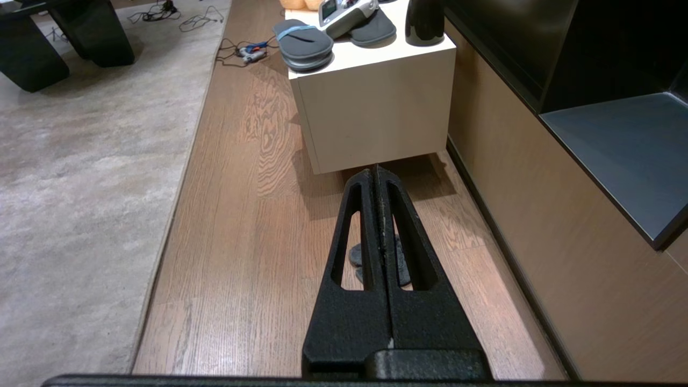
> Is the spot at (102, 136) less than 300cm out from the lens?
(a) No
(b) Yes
(b) Yes
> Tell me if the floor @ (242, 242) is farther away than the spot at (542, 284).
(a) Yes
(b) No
(a) Yes
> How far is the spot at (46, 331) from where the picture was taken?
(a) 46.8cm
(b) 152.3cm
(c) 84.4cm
(c) 84.4cm
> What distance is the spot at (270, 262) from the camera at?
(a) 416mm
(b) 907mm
(b) 907mm
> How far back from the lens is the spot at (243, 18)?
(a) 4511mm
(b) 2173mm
(b) 2173mm
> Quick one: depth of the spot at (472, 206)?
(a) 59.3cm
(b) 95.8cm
(b) 95.8cm
